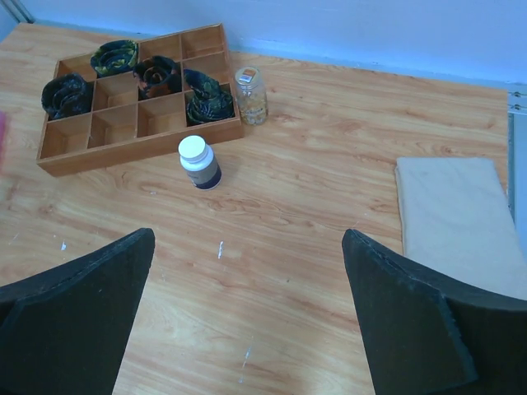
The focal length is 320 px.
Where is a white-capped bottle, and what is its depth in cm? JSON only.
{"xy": [198, 160], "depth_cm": 45.4}
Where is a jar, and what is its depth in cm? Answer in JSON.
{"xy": [251, 95], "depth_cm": 51.0}
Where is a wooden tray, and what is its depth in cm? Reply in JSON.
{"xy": [125, 127], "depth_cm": 59.5}
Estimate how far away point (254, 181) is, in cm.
51.7
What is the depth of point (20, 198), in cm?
55.3
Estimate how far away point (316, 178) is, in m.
0.51
